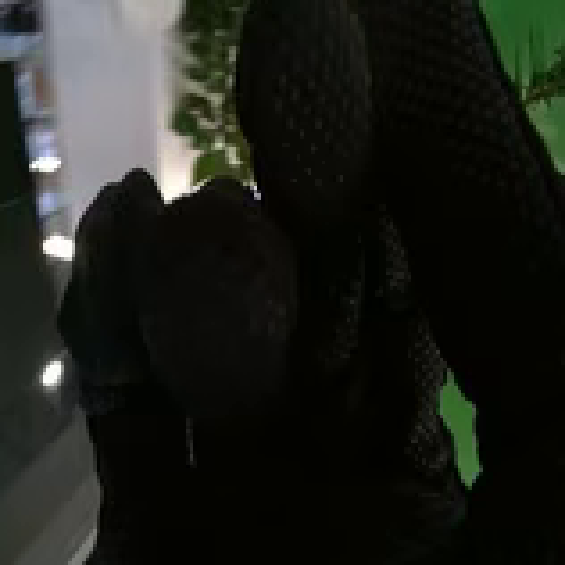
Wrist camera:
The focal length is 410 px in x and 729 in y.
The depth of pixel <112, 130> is 10.2 ft.
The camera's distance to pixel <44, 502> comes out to 10.3 ft.
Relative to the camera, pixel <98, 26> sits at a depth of 9.8 ft.
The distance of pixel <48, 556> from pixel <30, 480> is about 2.1 ft.
